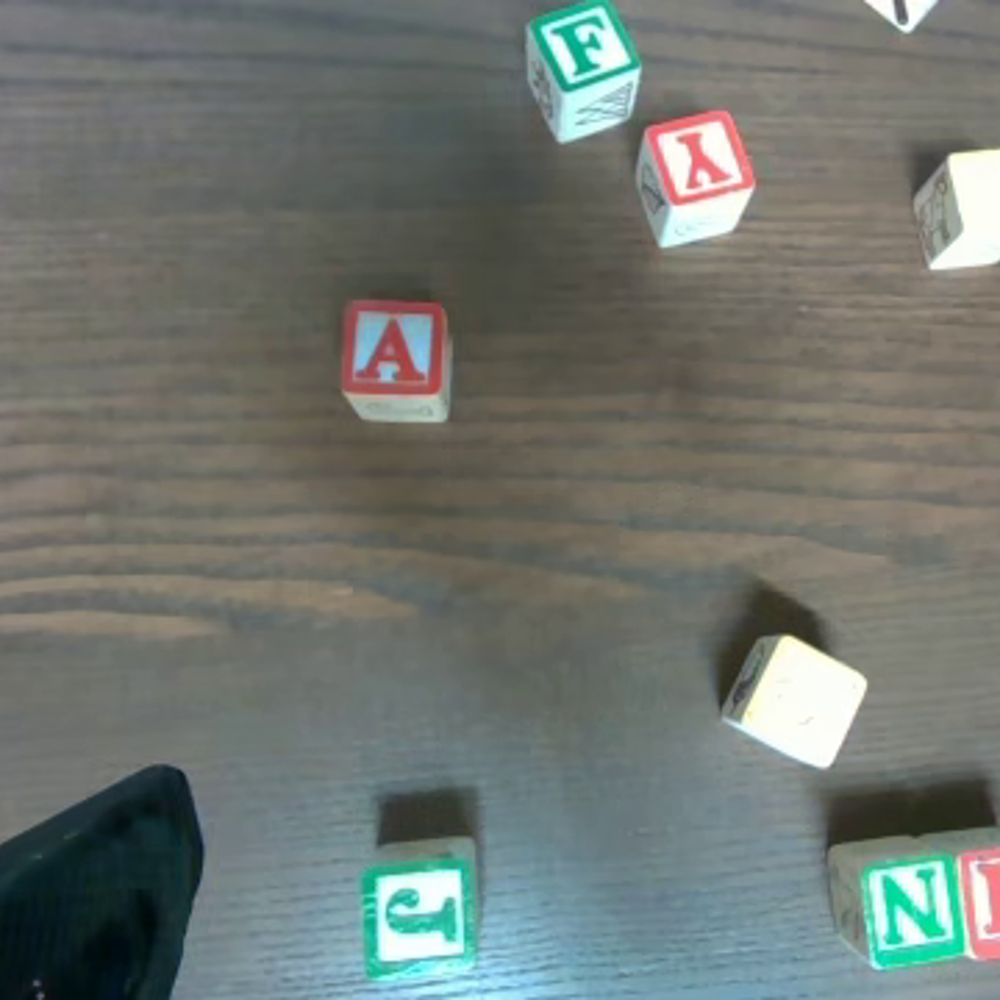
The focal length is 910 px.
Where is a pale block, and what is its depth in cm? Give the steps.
Position in the image: (981, 212)
Edges: (966, 155), (988, 263)
Size in the image = sqrt((988 - 966)^2 + (263 - 155)^2) = 110 px
Actual size: about 4.0 cm
Depth = focal length * actual size / size in the image = 910 * 4.0 / 110 = 33.1 cm
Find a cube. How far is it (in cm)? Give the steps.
Position in the image: (695, 176)
Edges: (680, 121), (710, 237)
Size in the image = sqrt((710 - 680)^2 + (237 - 121)^2) = 120 px
Actual size: about 4.0 cm
Depth = focal length * actual size / size in the image = 910 * 4.0 / 120 = 30.3 cm
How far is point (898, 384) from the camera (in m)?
0.325
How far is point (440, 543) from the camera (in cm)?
29.6
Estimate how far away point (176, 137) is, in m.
0.312
